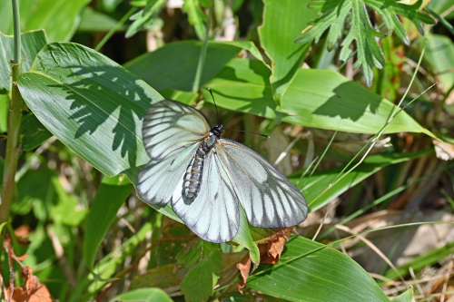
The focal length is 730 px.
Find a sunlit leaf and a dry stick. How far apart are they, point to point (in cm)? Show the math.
Sunlit leaf: pixel (103, 213), depth ≈ 26.0 cm
Dry stick: pixel (370, 148), depth ≈ 24.5 cm
Gap in the image plane ≈ 9.4 cm
Depth gap = 26.0 − 24.5 = 1.5 cm
Straight-line distance = √(gap in the image plane² + depth gap²) = √(9.4² + 1.5²) = 9.5 cm
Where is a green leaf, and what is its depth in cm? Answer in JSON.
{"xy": [309, 99], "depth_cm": 27.1}
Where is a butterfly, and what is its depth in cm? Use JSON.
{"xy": [211, 176], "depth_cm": 23.1}
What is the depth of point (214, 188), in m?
0.230
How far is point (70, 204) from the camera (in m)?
0.324
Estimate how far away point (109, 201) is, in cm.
26.1
